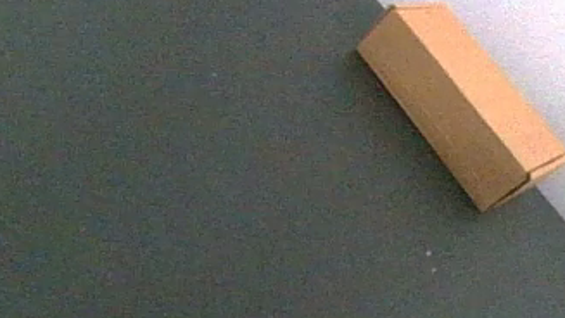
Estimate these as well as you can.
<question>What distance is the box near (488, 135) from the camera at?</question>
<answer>Around 53.9cm</answer>
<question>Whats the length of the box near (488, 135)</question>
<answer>Around 18.5cm</answer>
